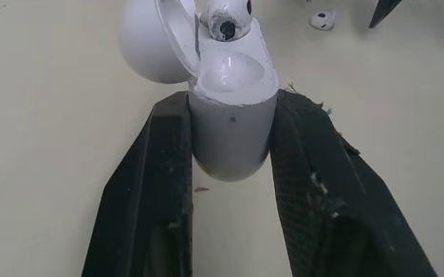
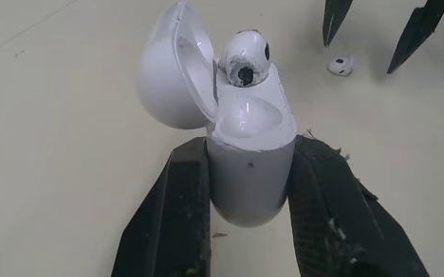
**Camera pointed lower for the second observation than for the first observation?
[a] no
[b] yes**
[a] no

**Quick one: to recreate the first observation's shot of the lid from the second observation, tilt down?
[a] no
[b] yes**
[b] yes

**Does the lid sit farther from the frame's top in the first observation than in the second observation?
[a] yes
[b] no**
[b] no

